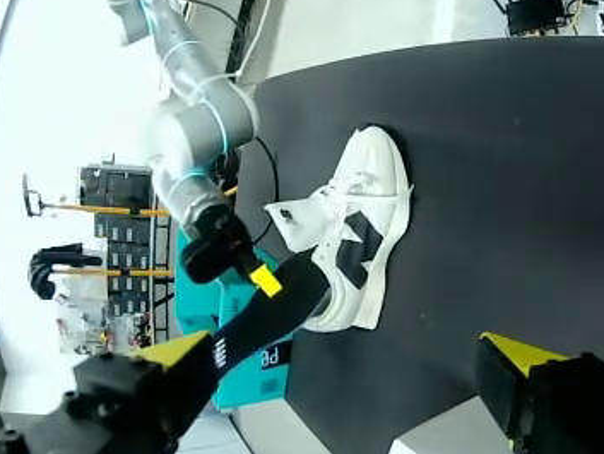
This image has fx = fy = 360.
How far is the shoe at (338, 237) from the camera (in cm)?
45.3
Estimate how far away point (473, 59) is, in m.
0.389
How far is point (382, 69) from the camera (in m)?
0.519
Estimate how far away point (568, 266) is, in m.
0.294
